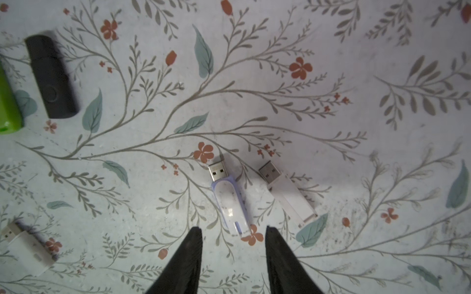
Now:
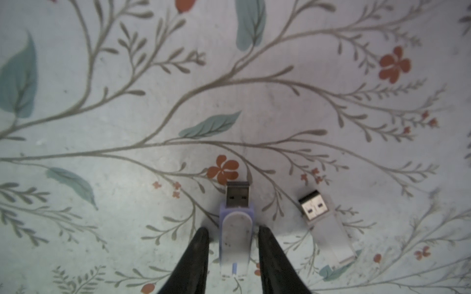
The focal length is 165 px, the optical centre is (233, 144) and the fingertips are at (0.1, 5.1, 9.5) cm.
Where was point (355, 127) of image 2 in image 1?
[287, 112]
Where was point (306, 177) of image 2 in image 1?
[261, 152]
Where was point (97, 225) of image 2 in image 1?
[129, 199]
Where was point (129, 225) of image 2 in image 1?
[148, 198]
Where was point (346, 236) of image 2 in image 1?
[305, 197]
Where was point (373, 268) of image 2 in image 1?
[346, 233]
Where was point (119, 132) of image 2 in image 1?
[141, 134]
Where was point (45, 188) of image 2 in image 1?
[101, 174]
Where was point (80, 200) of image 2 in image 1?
[120, 181]
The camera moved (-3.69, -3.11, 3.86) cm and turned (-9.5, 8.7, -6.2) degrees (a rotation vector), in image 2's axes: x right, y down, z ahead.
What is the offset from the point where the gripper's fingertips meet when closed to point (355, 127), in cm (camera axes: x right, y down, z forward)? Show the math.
In image 1: (287, 112)
Lens distortion: small
Without the rotation = (287, 112) rotated by (9.5, -8.7, 6.2) degrees = (267, 89)
Parallax in x = 267 − 355 = -88 px
Pixels from centre = 267 − 233 = 34 px
Depth = (focal length × move right − pixels from centre × move ahead) ÷ parallax = (165 × (-3.69) − 34 × 3.86) ÷ (-88) = (-608.85 − 131.24) ÷ (-88) = -740.09 ÷ (-88) = 8.4 cm
Right of the camera = (x − centre x) × depth ÷ focal length = (355 − 233) × 8.4 ÷ 165 = 6.2 cm
Down from the camera = (y − centre y) × depth ÷ focal length = (127 − 144) × 8.4 ÷ 165 = -0.9 cm
Offset = (right, down, depth) − fingertips = (6.2, -0.9, 8.4) − (0.1, 5.1, 9.5) = (6.1, -6.0, -1.1) cm
If I closed now, would that point be between the fingertips? no
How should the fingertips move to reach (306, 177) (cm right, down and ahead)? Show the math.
In image 1: (261, 152)
Lens distortion: small
Without the rotation = (261, 152) rotated by (9.5, -8.7, 6.2) degrees = (236, 126)
Parallax in x = 236 − 306 = -70 px
Pixels from centre = 236 − 233 = 3 px
Depth = (focal length × move right − pixels from centre × move ahead) ÷ parallax = (165 × (-3.69) − 3 × 3.86) ÷ (-70) = (-608.85 − 11.58) ÷ (-70) = -620.43 ÷ (-70) = 8.9 cm
Right of the camera = (x − centre x) × depth ÷ focal length = (306 − 233) × 8.9 ÷ 165 = 3.9 cm
Down from the camera = (y − centre y) × depth ÷ focal length = (177 − 144) × 8.9 ÷ 165 = 1.8 cm
Offset = (right, down, depth) − fingertips = (3.9, 1.8, 8.9) − (0.1, 5.1, 9.5) = (3.8, -3.3, -0.6) cm
If I closed now, would that point be between the fingertips? no
